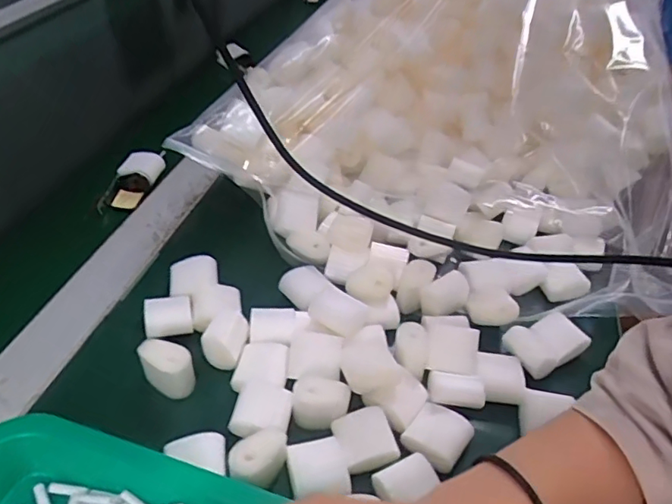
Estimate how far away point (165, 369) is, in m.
0.357
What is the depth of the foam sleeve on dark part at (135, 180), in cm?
55.8
